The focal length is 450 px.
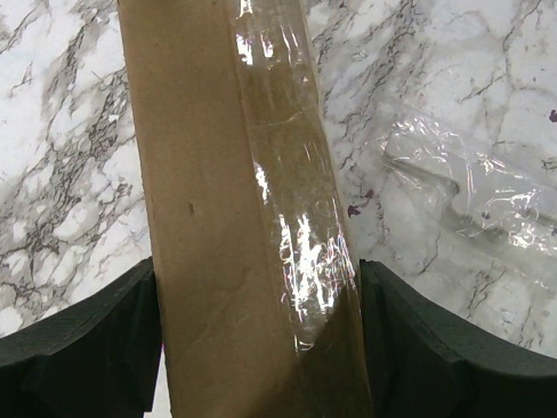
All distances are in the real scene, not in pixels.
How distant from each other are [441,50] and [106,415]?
1.041ft

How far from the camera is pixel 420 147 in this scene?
0.310m

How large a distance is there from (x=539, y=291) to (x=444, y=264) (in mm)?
62

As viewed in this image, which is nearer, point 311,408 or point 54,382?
point 54,382

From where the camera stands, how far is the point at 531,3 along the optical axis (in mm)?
318

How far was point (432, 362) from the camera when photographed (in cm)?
7.6

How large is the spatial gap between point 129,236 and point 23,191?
97 mm

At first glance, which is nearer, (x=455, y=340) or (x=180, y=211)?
(x=455, y=340)

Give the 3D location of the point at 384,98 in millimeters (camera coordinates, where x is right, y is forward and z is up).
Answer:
(76, 321, 79)

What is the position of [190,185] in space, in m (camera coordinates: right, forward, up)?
(-0.027, 0.138, 0.007)

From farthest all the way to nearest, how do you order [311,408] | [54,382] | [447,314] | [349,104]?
[349,104]
[311,408]
[447,314]
[54,382]

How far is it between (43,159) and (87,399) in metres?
0.315

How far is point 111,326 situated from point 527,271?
0.912 ft

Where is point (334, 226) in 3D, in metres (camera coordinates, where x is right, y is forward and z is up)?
(0.018, 0.141, -0.006)

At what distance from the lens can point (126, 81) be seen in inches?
13.88

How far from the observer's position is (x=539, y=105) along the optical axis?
30.5cm

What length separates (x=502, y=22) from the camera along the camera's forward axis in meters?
0.318

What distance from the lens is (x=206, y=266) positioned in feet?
0.434

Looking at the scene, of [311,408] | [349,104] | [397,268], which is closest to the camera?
[311,408]

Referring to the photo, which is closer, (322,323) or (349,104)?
(322,323)

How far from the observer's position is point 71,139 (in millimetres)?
351

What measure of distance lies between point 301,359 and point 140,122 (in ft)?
0.286

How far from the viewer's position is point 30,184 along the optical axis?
0.349 metres
